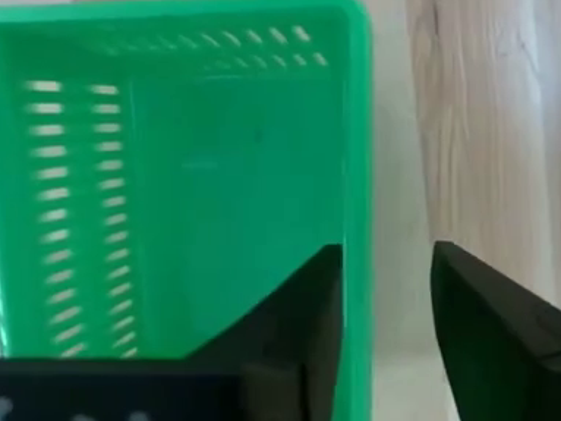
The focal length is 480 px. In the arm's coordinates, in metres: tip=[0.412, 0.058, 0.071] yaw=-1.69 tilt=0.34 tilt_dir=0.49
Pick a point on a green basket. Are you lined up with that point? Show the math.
Green basket: pixel (172, 109)
Where the gripper would land: (407, 211)
Error right in the image ≈ -0.092 m
Error up in the image ≈ 0.041 m
Image right, in the arm's axes = (cos(yaw), sin(yaw)) = (cos(-1.69), sin(-1.69)) = (-0.119, -0.993)
Image up, in the arm's axes = (-sin(yaw), cos(yaw)) = (0.993, -0.119)
Move = error right × image right + error up × image up = -0.092 × (-0.119, -0.993) + 0.041 × (0.993, -0.119) = (0.052, 0.086) m
Goal = tip + move = (0.412, 0.058) + (0.052, 0.086) = (0.464, 0.144) m
Distance to move = √(0.052² + 0.086²) = 0.100 m
Lined up (within 0.02 m)? 0.100 ≥ 0.02, so no
